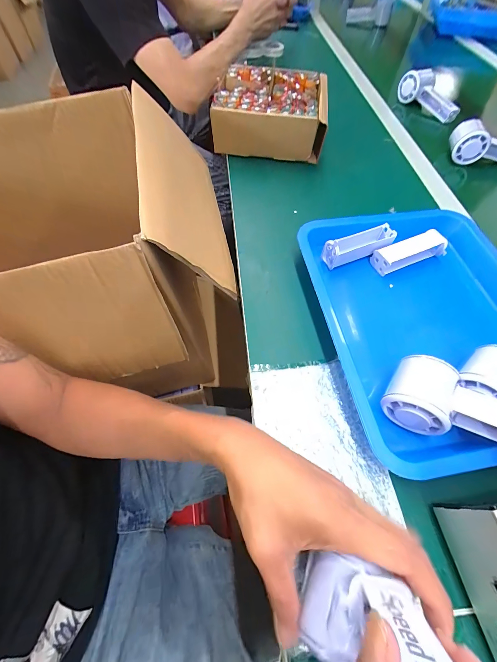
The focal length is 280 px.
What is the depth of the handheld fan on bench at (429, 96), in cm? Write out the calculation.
Endpoints: (396, 94), (458, 94)
Actual span ≈ 14.3 cm
Span in the image = 458 - 396 = 62 px
Distance = focal length * actual span / span in the image = 280 * 14.3 / 62 = 64.6 cm
